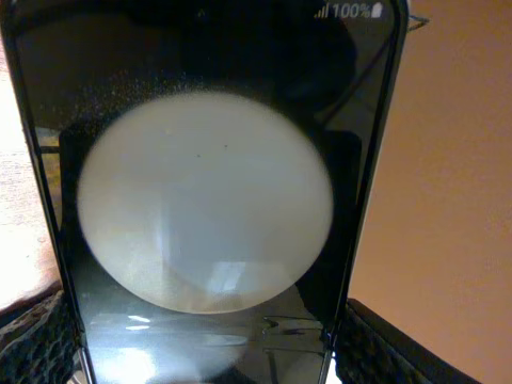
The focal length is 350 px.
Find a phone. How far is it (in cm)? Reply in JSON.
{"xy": [203, 102], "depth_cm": 7.0}
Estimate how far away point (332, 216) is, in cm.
8.0
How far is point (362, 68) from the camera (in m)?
0.066
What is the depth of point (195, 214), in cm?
8.0
